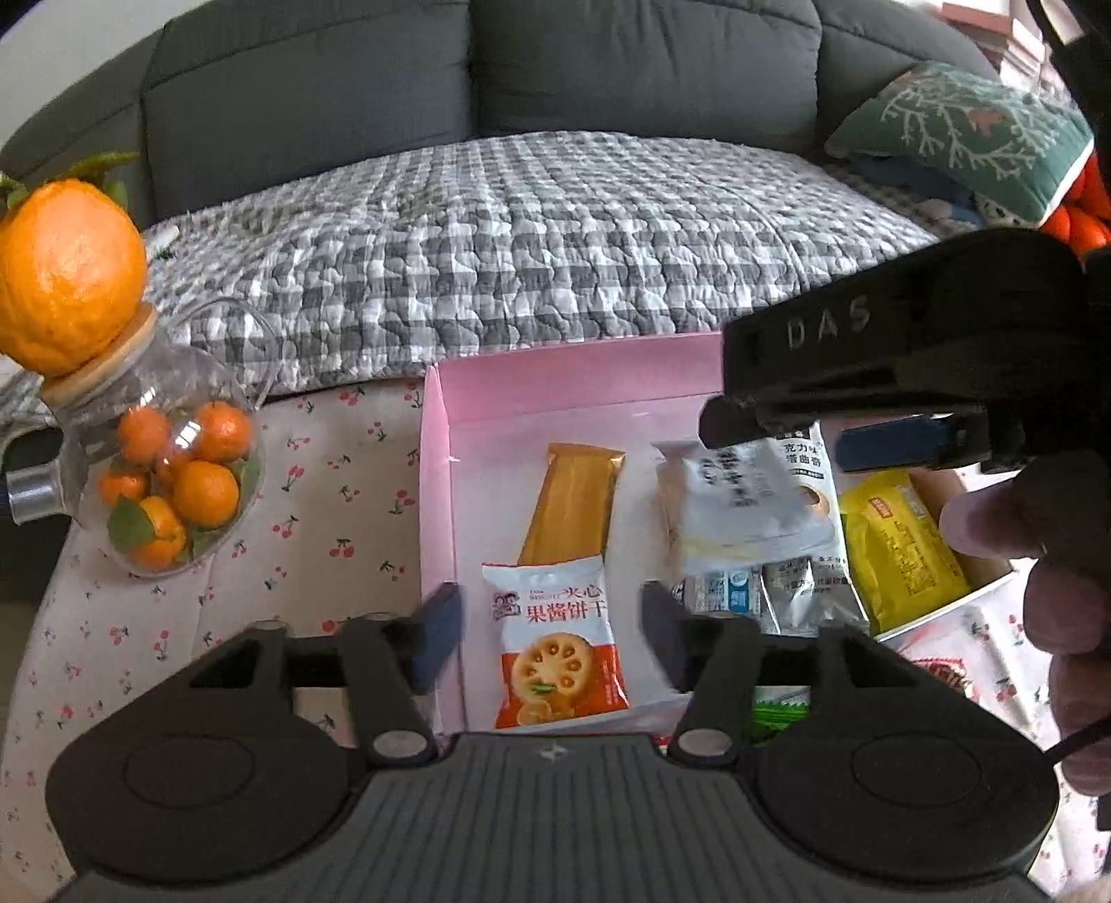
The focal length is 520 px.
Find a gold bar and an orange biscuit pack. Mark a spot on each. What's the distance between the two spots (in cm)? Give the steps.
Gold bar: pixel (570, 500), depth ≈ 23.9 cm
Orange biscuit pack: pixel (556, 653), depth ≈ 18.5 cm
Difference across the image ≈ 5.5 cm
Depth difference = 23.9 − 18.5 = 5.4 cm
Total distance = √(difference across the image² + depth difference²) = √(5.5² + 5.4²) = 7.7 cm
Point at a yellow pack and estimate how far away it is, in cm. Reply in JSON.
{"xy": [903, 549], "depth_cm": 19.5}
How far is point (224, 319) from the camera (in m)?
0.297
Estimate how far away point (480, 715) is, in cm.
18.1
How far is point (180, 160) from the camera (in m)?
0.555
